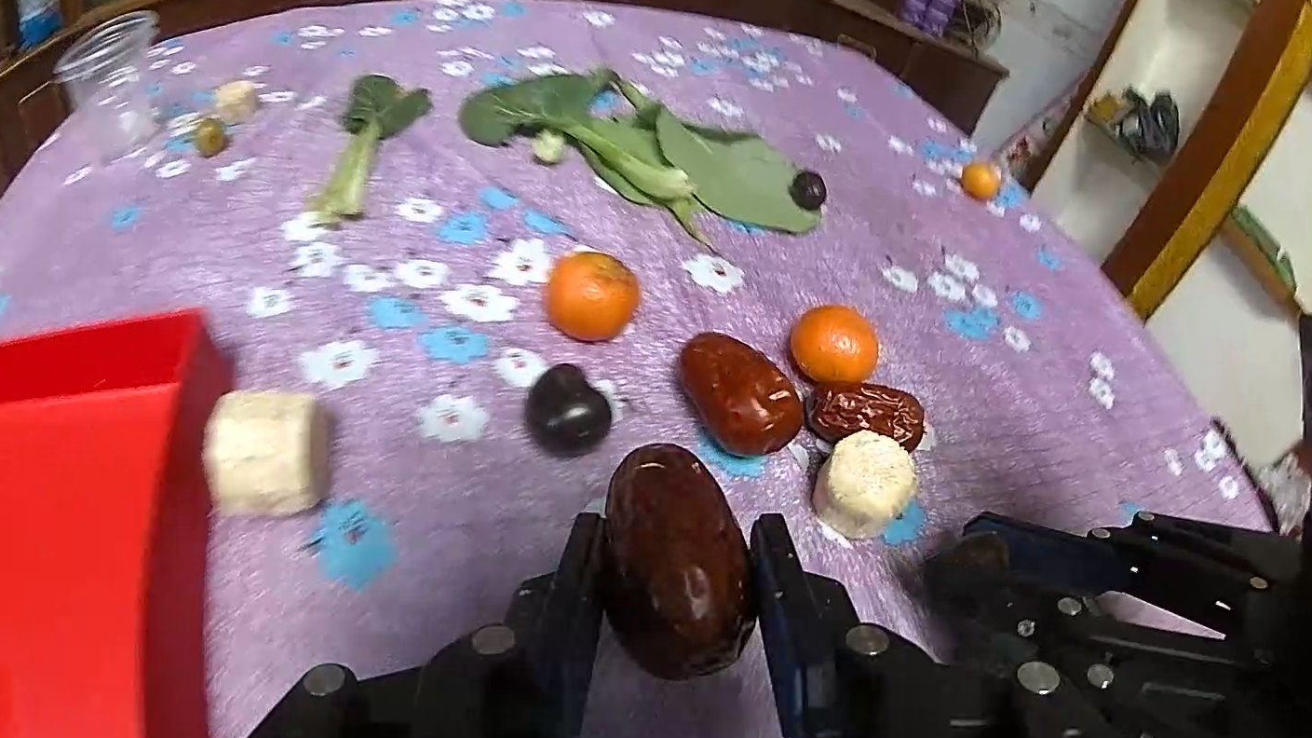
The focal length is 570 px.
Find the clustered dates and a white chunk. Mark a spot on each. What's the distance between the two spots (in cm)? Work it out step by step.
Clustered dates: at (741, 392), depth ~ 17.6 cm
White chunk: at (264, 453), depth ~ 11.9 cm
Gap in the image plane ~ 12.8 cm
Depth gap = 17.6 - 11.9 = 5.7 cm
Distance = sqrt(gap in the image plane**2 + depth gap**2) = sqrt(12.8**2 + 5.7**2) = 14.0 cm
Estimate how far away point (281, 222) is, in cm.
20.8
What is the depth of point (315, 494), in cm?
13.5
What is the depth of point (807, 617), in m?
0.084
